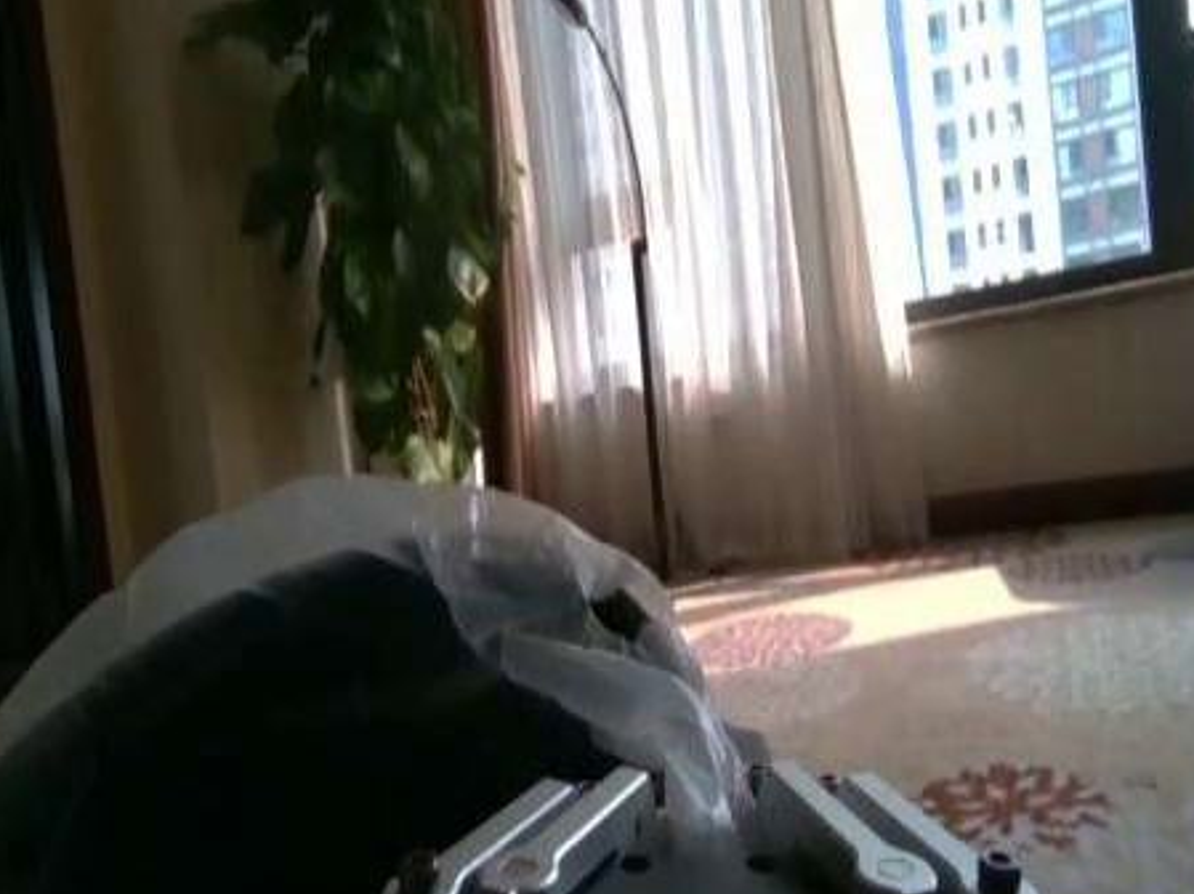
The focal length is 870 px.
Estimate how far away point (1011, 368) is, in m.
2.37
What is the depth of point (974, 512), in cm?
243.2
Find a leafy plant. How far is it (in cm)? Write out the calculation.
Pixel: (378, 137)
Edges: (246, 192), (481, 124)
Apparent size = √((481 − 246)² + (192 − 124)²) = 245 px
Physical size ≈ 62.2 cm
Depth = focal length × physical size / apparent size = 870 × 62.2 / 245 = 220.9 cm
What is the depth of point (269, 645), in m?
0.20
